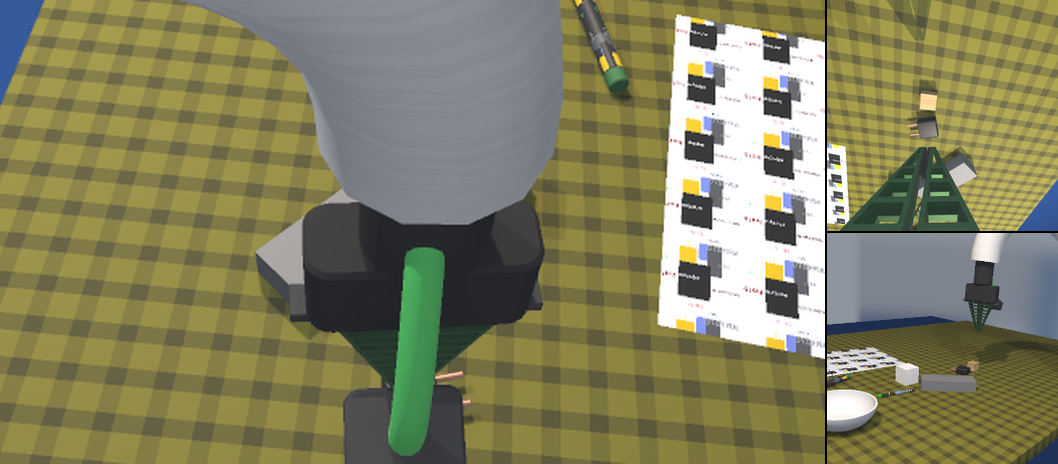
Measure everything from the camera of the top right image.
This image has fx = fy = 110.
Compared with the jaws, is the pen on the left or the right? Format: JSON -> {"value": "left"}
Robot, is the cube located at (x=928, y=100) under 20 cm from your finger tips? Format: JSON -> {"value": true}
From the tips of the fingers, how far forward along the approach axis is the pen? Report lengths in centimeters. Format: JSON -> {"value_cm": 10.5}
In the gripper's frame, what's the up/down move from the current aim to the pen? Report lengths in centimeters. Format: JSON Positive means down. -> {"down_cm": 29.5}
